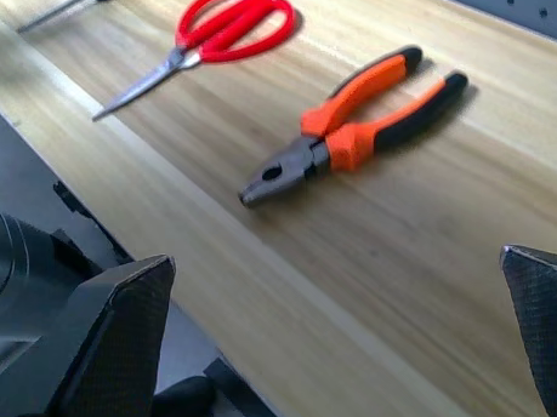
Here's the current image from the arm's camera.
### What's the depth to the point at (344, 36)? Tell me briefly.
Maybe 34.8 centimeters.

### How far back from the lens is the point at (86, 395)? Answer in a sentence.
That's 6.2 centimeters.

### Looking from the camera, how much further away is the point at (280, 61) than the point at (121, 243)? Tell me briefly.
About 8.4 centimeters.

### am i right that the point at (187, 186) is further from camera than the point at (426, 390)
Answer yes or no.
Yes.

